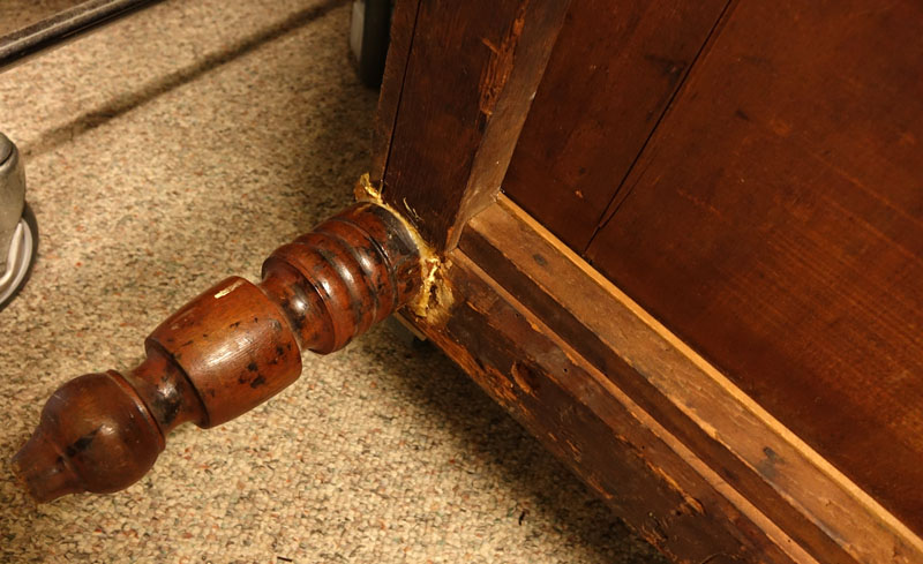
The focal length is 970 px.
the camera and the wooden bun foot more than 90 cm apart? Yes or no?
No.

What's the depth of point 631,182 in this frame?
47.7 cm.

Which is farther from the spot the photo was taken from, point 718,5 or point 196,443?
Point 196,443.

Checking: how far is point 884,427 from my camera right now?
45.1 cm.

